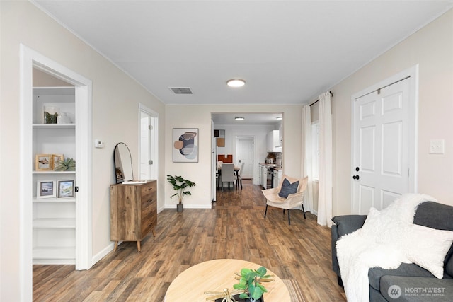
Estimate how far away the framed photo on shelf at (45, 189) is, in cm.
263.9
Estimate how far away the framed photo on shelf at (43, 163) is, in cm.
263.3
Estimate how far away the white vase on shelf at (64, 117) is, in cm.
268.8
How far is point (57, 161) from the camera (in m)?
2.68
